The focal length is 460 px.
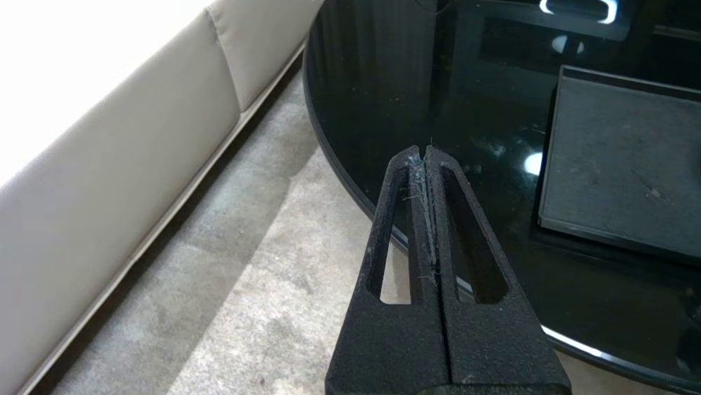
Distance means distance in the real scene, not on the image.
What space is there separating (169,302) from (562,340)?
758 millimetres

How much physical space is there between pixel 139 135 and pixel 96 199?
11.9 centimetres

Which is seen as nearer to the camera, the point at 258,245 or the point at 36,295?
the point at 36,295

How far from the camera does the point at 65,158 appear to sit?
636mm

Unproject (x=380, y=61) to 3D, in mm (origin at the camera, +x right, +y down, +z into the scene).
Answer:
(41, -183, 612)

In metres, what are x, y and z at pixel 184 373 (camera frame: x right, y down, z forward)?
(-0.282, 0.302, 0.815)

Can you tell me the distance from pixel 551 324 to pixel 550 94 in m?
0.308

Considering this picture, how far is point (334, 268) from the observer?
0.915m

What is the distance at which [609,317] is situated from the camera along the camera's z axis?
361 millimetres

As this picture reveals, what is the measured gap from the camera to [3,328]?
0.621m

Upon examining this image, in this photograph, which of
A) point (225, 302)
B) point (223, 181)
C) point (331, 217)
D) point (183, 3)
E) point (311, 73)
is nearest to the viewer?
point (311, 73)

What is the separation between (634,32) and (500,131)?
0.304 metres

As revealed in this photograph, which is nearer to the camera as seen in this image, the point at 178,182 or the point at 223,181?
the point at 178,182

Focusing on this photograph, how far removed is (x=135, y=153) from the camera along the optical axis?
0.756m

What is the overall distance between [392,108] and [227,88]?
51.8 centimetres

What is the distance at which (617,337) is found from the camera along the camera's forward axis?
13.80 inches

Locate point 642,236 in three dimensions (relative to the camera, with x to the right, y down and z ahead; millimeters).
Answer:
(270, 36, 403)

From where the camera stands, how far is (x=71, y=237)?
0.681 meters

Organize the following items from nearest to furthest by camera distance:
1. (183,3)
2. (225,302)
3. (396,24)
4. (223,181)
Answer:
(396,24)
(183,3)
(225,302)
(223,181)

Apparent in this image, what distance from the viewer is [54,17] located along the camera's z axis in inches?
31.24

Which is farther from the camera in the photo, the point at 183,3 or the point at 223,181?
the point at 223,181

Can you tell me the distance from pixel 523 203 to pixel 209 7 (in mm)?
668

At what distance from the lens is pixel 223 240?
0.988 m
